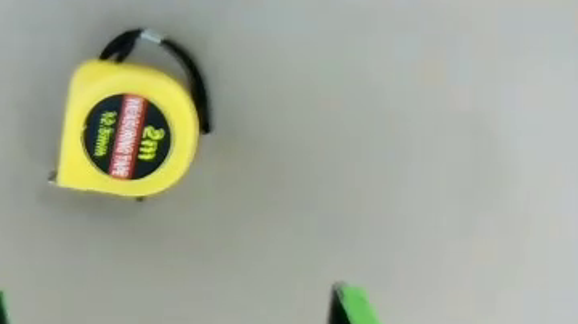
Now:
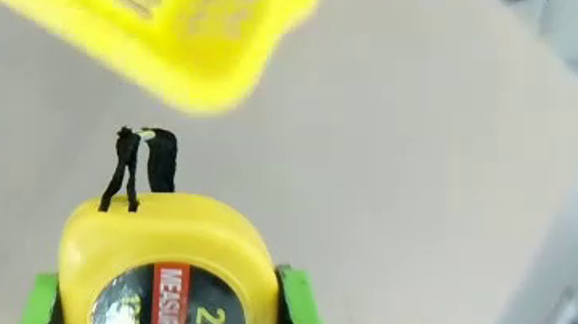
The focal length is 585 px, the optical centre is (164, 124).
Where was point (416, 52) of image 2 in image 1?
out of view
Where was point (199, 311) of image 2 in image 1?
moved
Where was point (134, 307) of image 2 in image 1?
moved
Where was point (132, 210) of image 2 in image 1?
moved
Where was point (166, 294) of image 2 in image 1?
moved
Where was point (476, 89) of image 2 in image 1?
out of view
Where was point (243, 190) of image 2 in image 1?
out of view
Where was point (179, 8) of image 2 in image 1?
out of view
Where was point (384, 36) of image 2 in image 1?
out of view
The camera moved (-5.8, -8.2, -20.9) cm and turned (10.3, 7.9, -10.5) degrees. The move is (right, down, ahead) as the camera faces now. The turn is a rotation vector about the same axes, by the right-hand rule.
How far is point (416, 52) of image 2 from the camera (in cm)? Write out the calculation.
Same point in image 1: out of view, so can't triangulate
Depth by eye ≈ 48.4 cm
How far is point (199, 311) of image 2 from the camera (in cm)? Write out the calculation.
Same point in image 1: it moved, so can't triangulate
Depth by eye ≈ 12.6 cm
